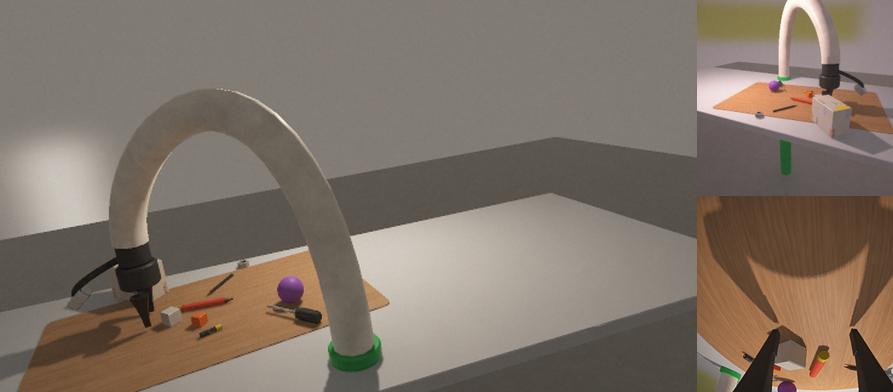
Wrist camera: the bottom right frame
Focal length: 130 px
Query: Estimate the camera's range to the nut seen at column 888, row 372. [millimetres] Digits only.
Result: 214
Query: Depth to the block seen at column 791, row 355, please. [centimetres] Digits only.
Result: 13.4
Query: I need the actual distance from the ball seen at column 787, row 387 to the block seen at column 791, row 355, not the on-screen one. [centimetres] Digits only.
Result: 24.4
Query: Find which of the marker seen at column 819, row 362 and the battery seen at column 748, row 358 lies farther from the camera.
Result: battery
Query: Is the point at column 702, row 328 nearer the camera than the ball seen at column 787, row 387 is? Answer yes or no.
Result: yes
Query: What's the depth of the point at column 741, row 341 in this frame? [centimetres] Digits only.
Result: 17.9
